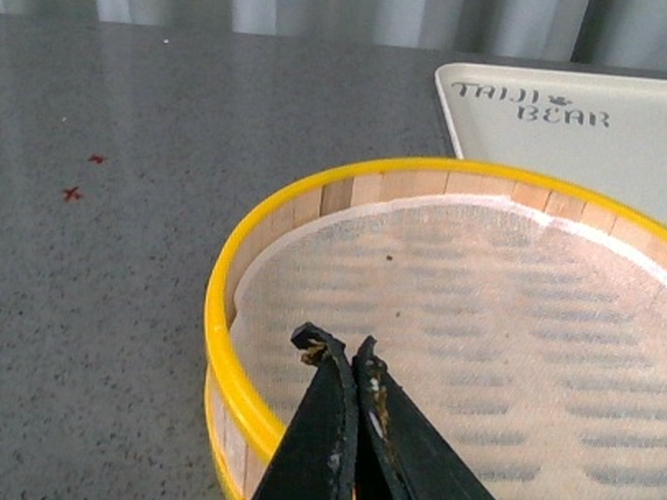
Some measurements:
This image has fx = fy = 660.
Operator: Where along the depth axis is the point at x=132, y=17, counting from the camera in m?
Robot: That's 0.675 m.
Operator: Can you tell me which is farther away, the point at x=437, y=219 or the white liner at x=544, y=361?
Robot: That's the point at x=437, y=219.
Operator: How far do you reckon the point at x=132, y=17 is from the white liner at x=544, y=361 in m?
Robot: approx 0.571 m
